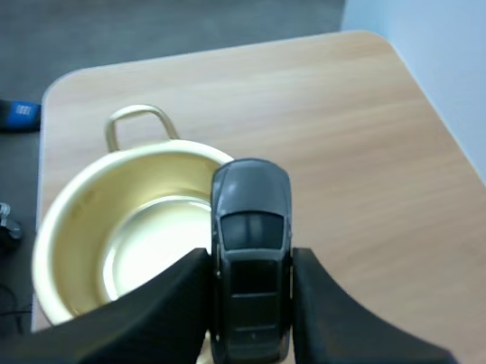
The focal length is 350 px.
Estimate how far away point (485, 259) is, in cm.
34.0
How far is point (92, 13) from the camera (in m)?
1.54
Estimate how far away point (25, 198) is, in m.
1.09
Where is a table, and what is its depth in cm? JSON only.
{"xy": [361, 154], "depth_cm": 39.4}
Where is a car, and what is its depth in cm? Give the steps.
Pixel: (251, 209)
Edges: (214, 263), (290, 264)
Apparent size = √((290 − 214)² + (264 − 263)²) = 76 px
Physical size ≈ 2.3 cm
Distance from the camera = focal length × physical size / apparent size = 350 × 2.3 / 76 = 10.6 cm
